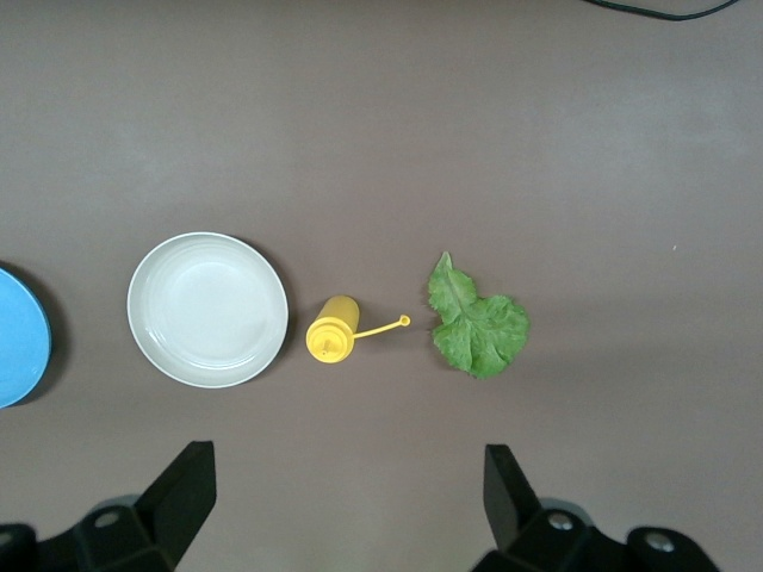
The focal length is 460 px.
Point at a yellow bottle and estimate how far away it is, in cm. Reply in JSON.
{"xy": [332, 336], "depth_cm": 44.8}
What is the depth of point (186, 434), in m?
0.621
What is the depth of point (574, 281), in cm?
59.7
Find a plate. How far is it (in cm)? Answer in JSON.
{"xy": [208, 309], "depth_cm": 58.9}
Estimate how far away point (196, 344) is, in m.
0.595
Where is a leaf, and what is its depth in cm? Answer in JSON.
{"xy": [481, 336], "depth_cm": 58.9}
